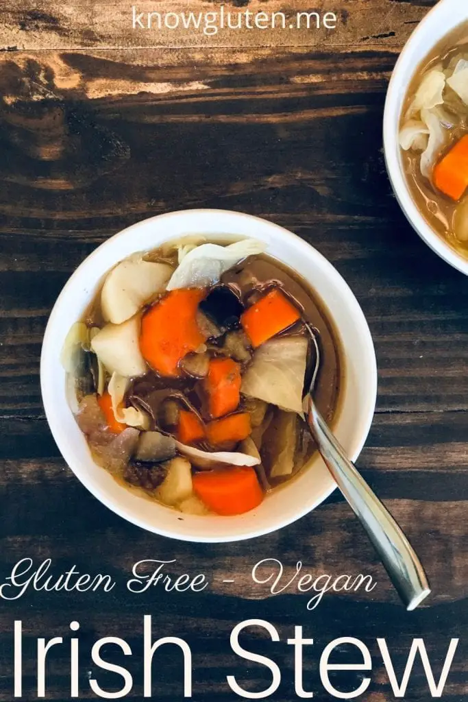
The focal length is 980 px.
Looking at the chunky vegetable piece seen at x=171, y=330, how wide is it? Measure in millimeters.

approximately 30 mm

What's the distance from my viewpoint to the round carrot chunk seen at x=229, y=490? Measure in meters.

approximately 0.456 m

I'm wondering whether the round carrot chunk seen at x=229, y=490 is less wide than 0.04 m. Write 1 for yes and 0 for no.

1

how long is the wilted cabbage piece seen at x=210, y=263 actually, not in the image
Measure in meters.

approximately 0.046 m

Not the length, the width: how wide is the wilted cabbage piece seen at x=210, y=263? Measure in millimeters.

approximately 19 mm

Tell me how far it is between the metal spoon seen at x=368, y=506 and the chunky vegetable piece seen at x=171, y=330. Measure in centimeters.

approximately 12.1 cm

